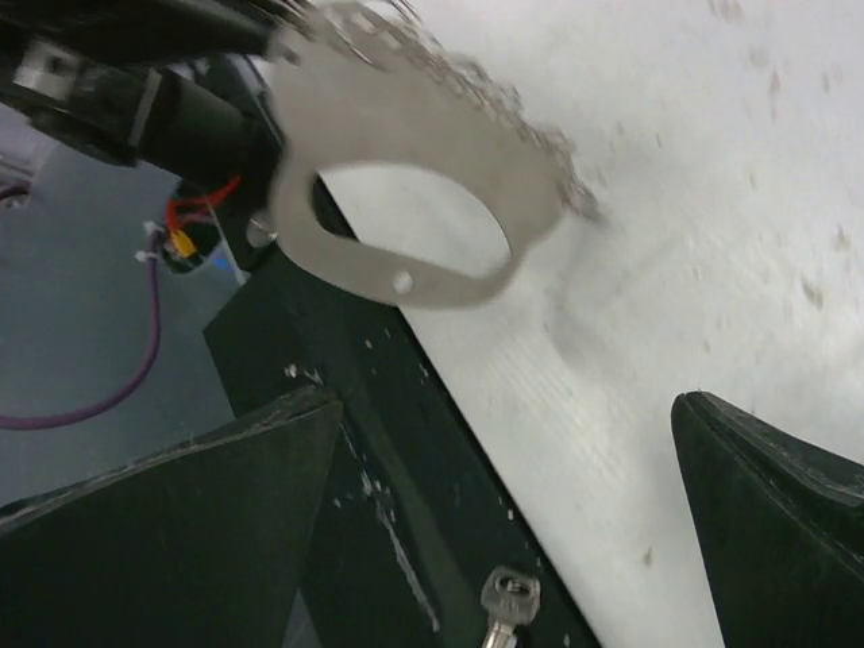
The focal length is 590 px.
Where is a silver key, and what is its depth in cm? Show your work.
Position in the image: (512, 590)
Edges: (485, 607), (537, 607)
Size in pixels = 537 − 485 = 52 px
Physical size ≈ 2.4 cm
Depth = focal length × physical size ÷ size in pixels = 590 × 2.4 ÷ 52 = 27.2 cm
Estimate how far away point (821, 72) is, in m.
0.249
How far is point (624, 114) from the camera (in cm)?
29.1
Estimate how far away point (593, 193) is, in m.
0.289
